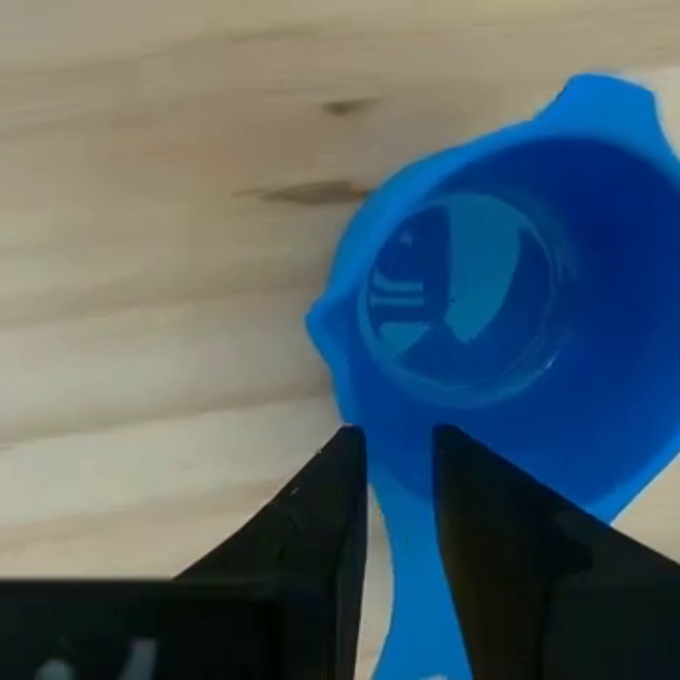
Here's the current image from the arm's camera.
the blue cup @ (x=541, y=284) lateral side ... right
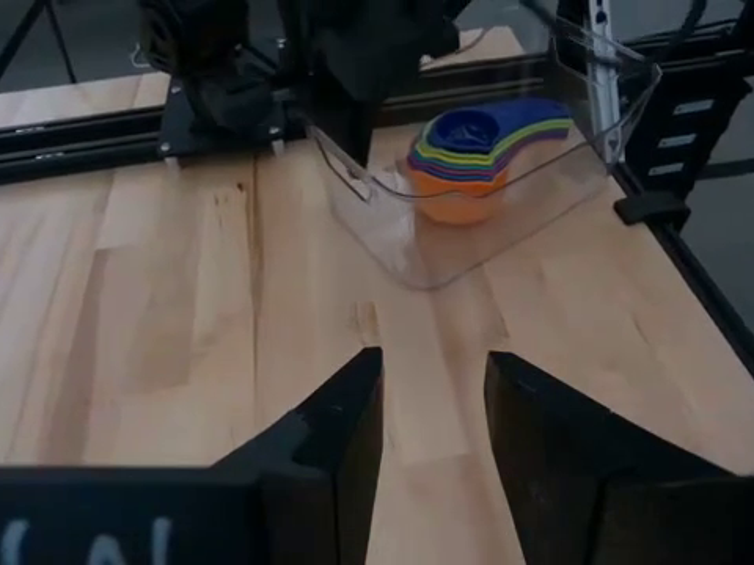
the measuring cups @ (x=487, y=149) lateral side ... right
